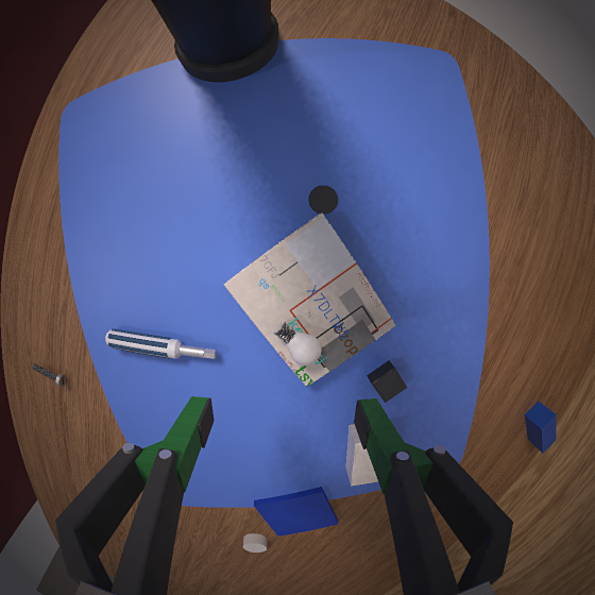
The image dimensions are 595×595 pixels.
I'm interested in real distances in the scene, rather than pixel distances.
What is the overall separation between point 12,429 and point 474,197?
3.128 ft

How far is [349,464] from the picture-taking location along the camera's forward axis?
257 mm

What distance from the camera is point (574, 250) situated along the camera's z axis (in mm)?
237

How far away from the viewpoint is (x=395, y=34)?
0.18 m

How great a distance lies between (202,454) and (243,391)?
100mm

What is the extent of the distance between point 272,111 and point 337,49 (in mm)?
89

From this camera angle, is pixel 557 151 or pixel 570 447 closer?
pixel 557 151

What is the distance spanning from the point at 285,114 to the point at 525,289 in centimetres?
29.9

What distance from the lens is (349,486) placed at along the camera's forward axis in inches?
11.20

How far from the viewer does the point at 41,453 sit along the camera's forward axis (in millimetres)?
264

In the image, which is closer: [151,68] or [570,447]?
[151,68]

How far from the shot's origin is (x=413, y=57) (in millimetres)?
184

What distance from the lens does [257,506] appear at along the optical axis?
0.902 feet

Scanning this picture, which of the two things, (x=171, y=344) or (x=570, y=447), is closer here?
(x=171, y=344)

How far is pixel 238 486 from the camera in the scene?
27.6cm

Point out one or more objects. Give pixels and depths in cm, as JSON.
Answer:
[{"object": "bolt", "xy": [51, 374], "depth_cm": 22.6}, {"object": "tile", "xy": [296, 511], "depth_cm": 28.0}, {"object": "box", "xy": [311, 298], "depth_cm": 20.7}, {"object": "screwdriver", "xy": [154, 345], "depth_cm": 21.5}, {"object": "coin", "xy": [323, 199], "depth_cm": 21.1}, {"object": "bulb", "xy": [299, 344], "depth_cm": 19.3}]

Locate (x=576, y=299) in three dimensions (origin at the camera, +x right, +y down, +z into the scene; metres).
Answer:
(0.377, 0.002, 0.252)

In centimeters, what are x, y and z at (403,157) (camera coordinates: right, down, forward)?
(8.9, -11.7, 20.8)
